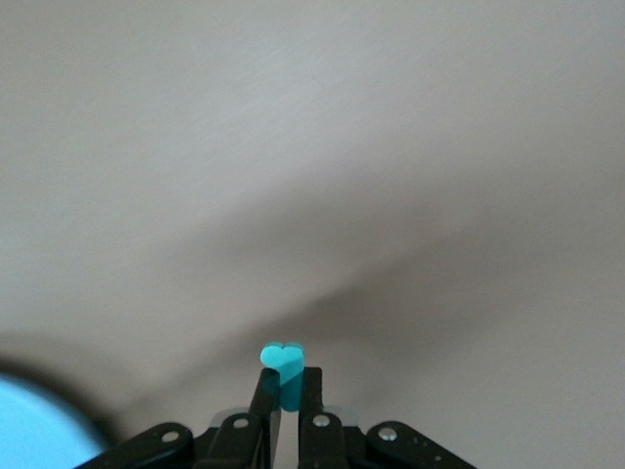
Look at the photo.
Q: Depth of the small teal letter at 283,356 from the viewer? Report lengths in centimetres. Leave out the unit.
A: 15.1
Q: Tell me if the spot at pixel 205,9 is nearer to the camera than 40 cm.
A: yep
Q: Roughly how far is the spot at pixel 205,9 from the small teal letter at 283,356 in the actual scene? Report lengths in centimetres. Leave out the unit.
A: 18.0
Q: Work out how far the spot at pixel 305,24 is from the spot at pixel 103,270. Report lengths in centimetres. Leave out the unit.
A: 17.9
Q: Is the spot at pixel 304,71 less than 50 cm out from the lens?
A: yep
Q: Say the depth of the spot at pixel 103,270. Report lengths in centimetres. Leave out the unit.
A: 23.1
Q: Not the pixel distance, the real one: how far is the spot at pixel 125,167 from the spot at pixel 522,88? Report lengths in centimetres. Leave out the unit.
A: 22.4
